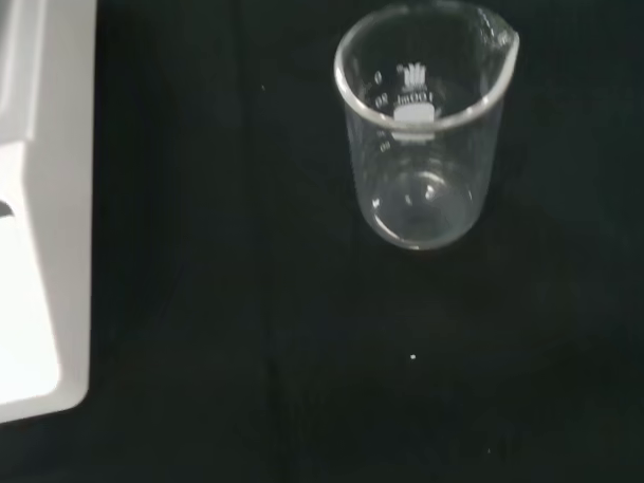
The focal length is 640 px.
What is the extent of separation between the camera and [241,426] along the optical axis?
0.217 meters

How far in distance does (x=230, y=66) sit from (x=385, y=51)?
112 mm

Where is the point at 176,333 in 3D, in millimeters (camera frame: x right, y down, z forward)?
(-53, 34, 237)

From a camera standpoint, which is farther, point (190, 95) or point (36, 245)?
point (190, 95)

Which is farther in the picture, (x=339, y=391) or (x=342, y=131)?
(x=342, y=131)

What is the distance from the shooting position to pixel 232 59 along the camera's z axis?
0.306 m

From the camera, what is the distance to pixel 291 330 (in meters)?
0.232

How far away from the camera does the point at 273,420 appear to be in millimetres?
217

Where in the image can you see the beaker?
[424,129]

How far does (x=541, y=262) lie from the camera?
0.236 metres

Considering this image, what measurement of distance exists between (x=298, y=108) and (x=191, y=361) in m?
0.122

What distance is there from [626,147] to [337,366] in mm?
145

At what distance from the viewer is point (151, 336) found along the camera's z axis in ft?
0.779

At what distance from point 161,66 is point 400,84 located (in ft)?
0.449

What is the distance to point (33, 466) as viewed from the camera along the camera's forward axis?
218mm

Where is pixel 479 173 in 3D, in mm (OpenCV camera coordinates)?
(52, -23, 215)

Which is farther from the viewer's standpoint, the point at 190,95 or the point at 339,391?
the point at 190,95

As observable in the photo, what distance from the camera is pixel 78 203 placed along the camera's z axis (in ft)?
0.797
